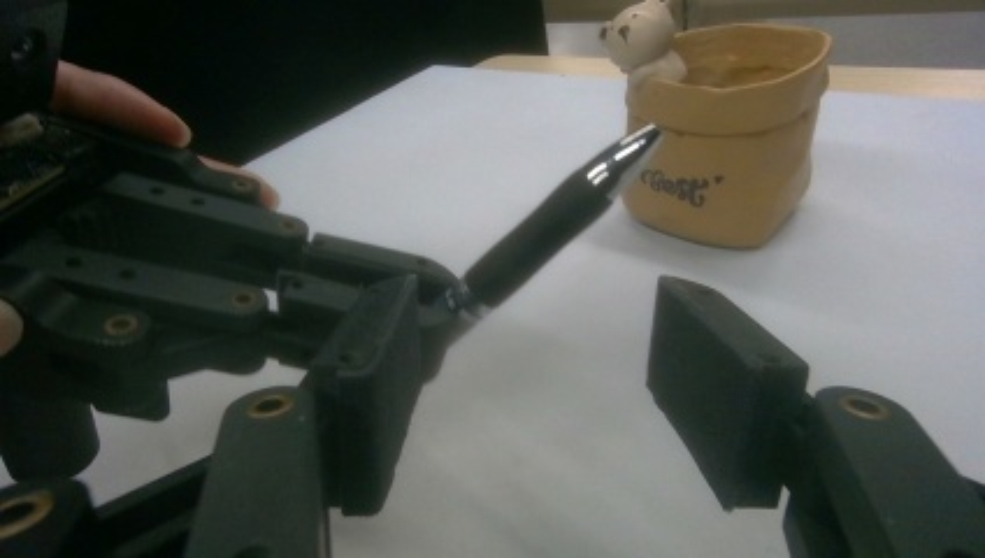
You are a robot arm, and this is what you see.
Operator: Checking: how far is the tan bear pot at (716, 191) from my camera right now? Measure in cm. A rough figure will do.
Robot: Estimated at 21 cm.
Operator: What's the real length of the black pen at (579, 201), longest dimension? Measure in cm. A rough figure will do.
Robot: I'd guess 6 cm.
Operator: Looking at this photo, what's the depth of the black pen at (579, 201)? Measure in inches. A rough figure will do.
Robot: The camera is 4 in from the black pen at (579, 201).
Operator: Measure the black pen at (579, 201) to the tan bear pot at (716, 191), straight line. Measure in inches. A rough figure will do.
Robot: 5 in or so.
